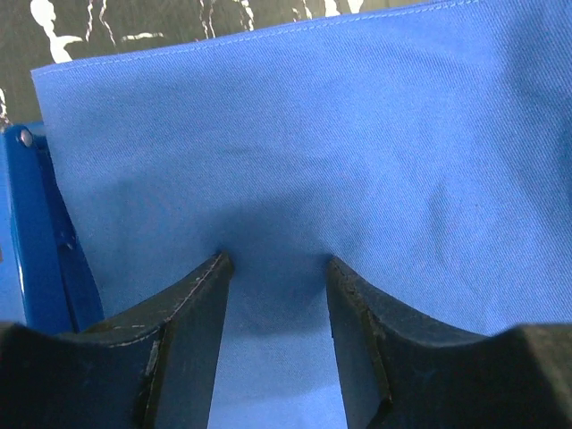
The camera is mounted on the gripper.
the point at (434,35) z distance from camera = 12.3 centimetres
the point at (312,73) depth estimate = 12.7 centimetres
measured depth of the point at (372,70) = 12.7 centimetres
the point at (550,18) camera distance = 11.9 centimetres
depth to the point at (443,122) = 13.2 centimetres
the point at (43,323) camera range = 12.1 centimetres
